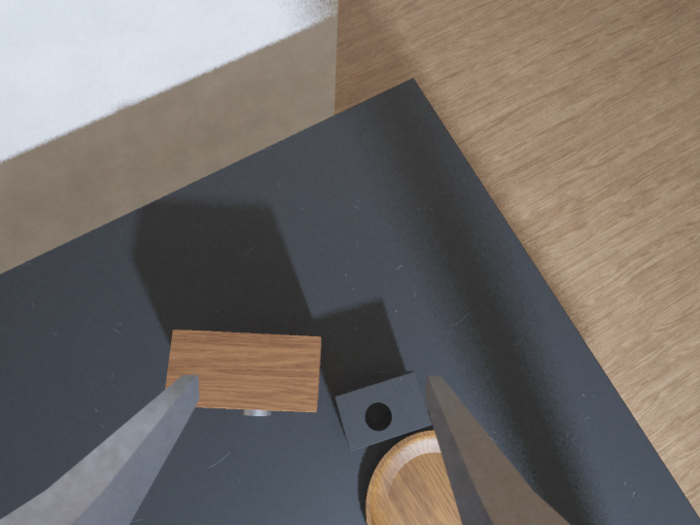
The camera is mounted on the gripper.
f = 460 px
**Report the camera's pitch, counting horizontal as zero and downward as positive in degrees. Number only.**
77

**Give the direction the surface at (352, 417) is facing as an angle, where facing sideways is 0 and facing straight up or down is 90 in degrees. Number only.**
90

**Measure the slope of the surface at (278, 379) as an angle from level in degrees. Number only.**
0

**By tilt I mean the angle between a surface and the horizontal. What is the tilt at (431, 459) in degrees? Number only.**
0

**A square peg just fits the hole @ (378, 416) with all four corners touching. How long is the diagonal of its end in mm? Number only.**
25

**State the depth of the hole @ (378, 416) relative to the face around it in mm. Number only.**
34

